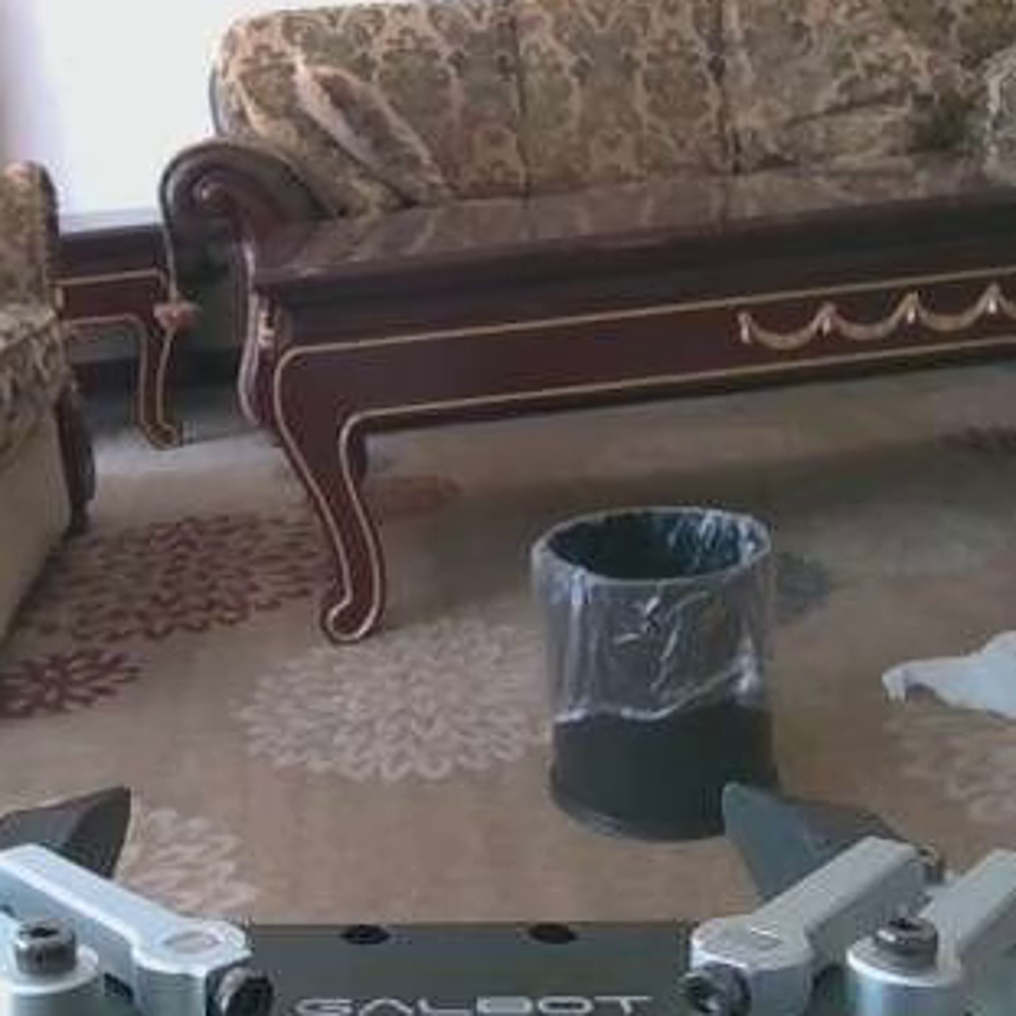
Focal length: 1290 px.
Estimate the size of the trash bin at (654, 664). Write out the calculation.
Physical span: about 33.4 cm
Opposite edges: (652, 511), (657, 838)
Apparent span = sqrt((657 - 652)^2 + (838 - 511)^2) = 327 px
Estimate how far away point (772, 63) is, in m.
3.247
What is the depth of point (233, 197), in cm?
272.8
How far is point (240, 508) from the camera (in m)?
2.451
